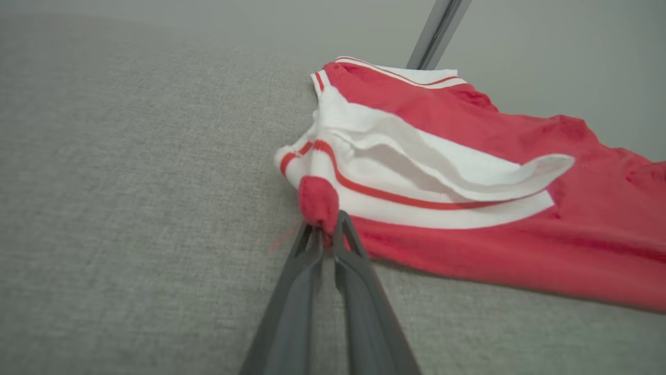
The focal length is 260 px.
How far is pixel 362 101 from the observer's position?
0.207m

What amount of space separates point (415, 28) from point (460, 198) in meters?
0.563

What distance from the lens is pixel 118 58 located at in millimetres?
183

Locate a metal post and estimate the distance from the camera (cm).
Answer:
(436, 31), 55.4 cm

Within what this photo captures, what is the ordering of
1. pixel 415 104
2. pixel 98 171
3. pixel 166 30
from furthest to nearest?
pixel 166 30 > pixel 415 104 > pixel 98 171

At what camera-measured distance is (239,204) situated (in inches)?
4.60

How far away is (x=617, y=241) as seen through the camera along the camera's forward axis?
0.143 metres

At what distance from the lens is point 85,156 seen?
114 mm

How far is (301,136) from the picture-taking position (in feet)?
0.537

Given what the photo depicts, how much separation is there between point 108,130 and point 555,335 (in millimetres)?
243

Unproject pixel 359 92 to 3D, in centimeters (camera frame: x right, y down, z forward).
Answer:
(2.2, -9.2, 22.3)

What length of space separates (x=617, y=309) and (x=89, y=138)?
0.977ft

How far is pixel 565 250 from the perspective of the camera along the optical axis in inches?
5.51

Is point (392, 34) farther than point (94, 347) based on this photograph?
Yes

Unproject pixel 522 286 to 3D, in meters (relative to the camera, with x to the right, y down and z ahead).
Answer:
(0.096, 0.046, 0.127)

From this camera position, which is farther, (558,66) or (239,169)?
(558,66)

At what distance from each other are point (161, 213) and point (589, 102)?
3.140 ft

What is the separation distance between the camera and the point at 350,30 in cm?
54.9
